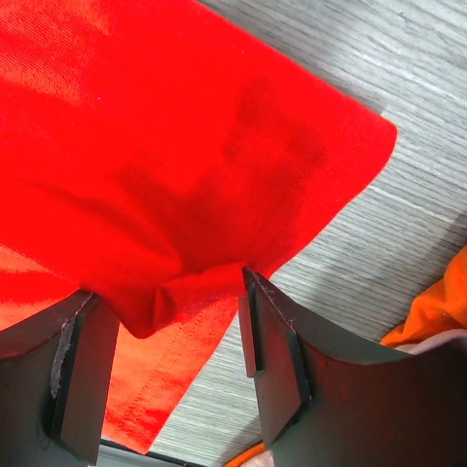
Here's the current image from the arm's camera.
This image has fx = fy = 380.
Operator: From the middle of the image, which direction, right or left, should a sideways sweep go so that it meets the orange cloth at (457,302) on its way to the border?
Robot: right
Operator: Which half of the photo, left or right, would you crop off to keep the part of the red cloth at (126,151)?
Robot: right
